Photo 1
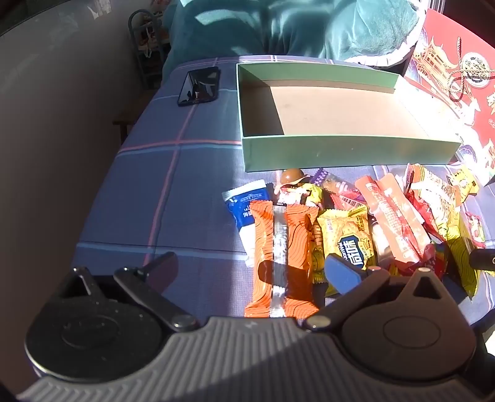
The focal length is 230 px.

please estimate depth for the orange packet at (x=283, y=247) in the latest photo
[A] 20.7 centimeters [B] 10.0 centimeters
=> [A] 20.7 centimeters
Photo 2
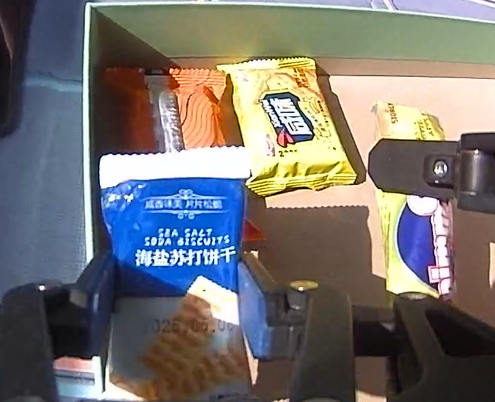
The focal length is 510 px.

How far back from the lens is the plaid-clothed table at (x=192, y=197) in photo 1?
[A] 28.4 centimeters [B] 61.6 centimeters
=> [A] 28.4 centimeters
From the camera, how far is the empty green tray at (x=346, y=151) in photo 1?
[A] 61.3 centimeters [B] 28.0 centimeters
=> [B] 28.0 centimeters
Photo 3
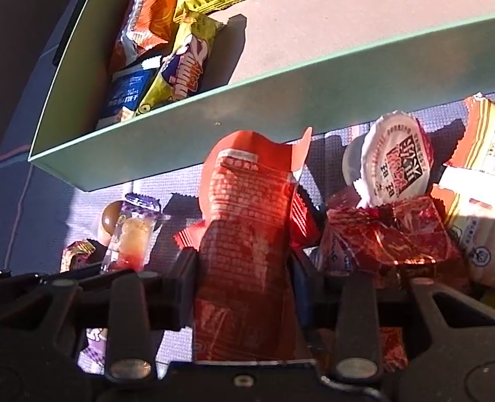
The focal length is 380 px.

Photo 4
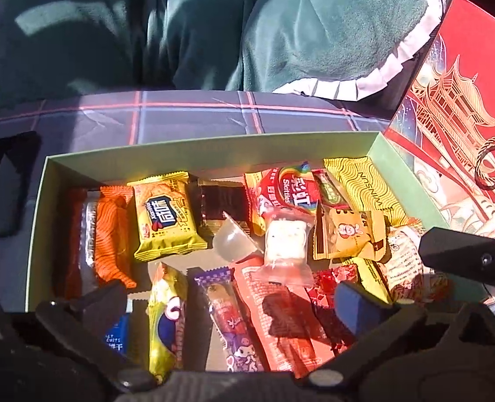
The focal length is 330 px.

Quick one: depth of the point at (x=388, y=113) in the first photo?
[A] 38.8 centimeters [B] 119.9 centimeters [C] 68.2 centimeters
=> [A] 38.8 centimeters
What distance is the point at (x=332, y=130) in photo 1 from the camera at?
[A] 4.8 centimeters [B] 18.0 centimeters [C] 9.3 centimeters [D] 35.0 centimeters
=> [D] 35.0 centimeters
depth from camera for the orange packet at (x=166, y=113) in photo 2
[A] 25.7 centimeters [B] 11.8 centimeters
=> [A] 25.7 centimeters
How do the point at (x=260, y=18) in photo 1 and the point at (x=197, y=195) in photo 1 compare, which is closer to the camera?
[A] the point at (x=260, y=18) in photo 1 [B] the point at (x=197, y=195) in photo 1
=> [B] the point at (x=197, y=195) in photo 1
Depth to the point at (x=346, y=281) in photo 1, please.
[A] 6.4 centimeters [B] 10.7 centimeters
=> [B] 10.7 centimeters
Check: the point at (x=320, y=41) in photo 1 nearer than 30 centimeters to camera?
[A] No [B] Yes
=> [A] No
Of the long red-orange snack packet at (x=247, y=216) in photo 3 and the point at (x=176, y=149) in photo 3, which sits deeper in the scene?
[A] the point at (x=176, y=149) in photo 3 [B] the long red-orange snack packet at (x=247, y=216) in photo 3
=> [A] the point at (x=176, y=149) in photo 3
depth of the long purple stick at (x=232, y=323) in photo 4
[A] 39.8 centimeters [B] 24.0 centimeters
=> [B] 24.0 centimeters
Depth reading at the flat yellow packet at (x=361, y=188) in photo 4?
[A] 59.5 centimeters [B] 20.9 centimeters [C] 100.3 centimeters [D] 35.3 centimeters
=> [D] 35.3 centimeters
